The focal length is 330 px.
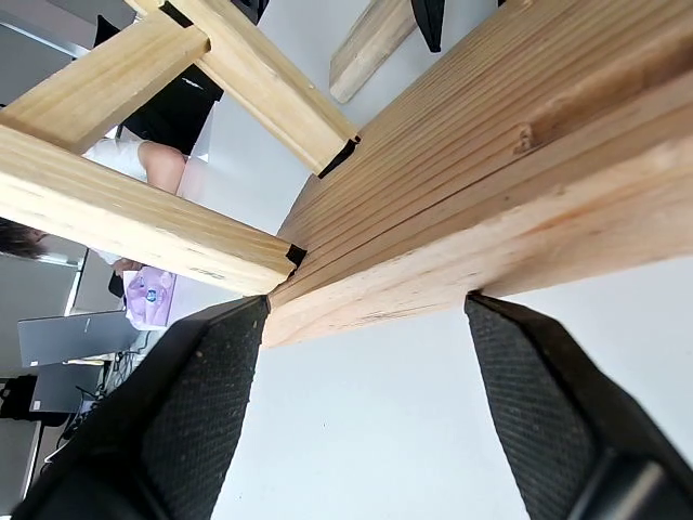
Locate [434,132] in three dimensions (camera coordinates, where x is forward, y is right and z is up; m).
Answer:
(0.120, 0.028, 0.054)

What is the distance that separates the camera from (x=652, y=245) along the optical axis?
0.231 feet

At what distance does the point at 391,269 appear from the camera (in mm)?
100

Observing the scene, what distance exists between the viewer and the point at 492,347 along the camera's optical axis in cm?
7.8

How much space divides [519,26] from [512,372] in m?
0.120

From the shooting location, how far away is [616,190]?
62 millimetres

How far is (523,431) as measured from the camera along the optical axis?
67 millimetres

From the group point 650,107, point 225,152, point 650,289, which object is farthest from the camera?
point 225,152

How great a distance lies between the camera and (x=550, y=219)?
0.070 m

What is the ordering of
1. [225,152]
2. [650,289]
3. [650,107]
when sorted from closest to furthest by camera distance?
[650,107] < [650,289] < [225,152]

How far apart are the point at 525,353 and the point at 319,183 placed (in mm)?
175

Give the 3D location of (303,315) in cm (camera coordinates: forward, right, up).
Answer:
(15.0, -2.5, -1.6)

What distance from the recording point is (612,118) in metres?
0.064

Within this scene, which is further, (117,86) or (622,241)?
(117,86)

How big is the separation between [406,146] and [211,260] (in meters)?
0.096

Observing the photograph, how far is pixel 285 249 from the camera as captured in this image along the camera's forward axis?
15.5 centimetres

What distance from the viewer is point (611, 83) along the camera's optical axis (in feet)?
0.227

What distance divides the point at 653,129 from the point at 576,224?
0.020 metres

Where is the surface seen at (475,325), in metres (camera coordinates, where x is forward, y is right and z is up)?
(0.087, 0.031, -0.012)

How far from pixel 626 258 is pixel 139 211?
6.08 inches

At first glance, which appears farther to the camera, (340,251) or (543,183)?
(340,251)

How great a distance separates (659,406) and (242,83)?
23.0cm

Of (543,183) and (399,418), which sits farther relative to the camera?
(399,418)
